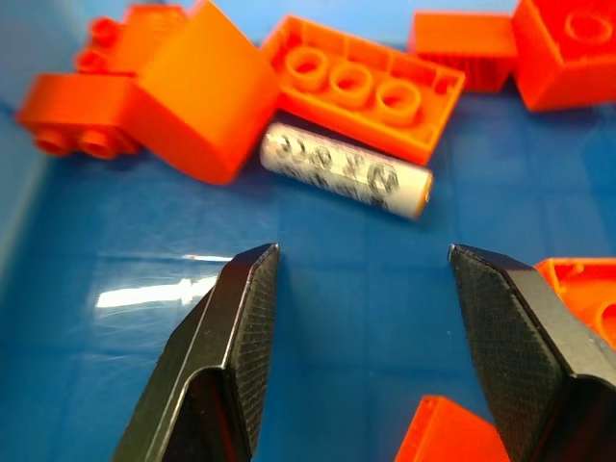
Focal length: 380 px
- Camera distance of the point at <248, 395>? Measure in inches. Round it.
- It's 3 in away.
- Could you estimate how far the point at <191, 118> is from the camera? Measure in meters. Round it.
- I'd say 0.10 m.
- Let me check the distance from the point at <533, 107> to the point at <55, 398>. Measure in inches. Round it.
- My estimate is 6 in.
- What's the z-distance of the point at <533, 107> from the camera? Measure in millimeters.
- 122 mm.
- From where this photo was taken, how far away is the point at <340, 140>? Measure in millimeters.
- 123 mm.
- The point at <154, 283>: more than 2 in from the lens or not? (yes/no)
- Yes.
